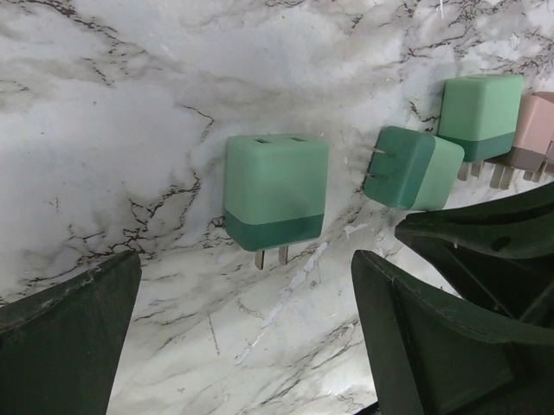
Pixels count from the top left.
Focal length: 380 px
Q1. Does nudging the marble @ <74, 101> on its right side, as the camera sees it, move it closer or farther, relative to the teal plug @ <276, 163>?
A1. farther

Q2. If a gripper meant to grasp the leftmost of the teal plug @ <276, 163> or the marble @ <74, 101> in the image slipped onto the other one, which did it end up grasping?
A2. the teal plug

